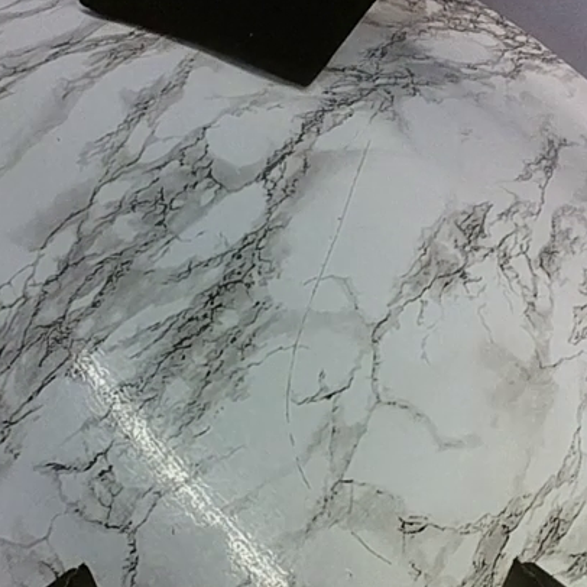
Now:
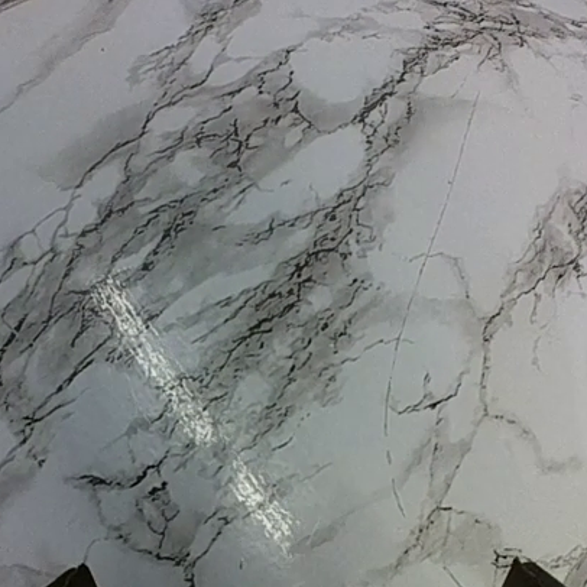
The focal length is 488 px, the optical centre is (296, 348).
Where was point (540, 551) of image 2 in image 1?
[446, 518]
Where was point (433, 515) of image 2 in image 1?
[335, 487]
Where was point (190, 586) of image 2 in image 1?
[132, 549]
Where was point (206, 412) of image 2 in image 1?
[141, 410]
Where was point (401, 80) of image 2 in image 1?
[299, 140]
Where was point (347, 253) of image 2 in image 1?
[251, 283]
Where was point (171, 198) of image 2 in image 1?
[112, 252]
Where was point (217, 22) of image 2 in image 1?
[148, 110]
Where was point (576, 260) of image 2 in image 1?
[462, 269]
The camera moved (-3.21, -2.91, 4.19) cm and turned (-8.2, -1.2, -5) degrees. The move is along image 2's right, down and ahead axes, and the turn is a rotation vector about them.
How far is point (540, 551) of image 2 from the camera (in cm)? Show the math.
Match in image 1: (446, 518)
Lens distortion: too large to triangulate
Depth ≈ 16.8 cm
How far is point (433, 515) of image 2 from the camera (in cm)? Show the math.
Match in image 1: (335, 487)
Lens distortion: too large to triangulate
Depth ≈ 16.4 cm
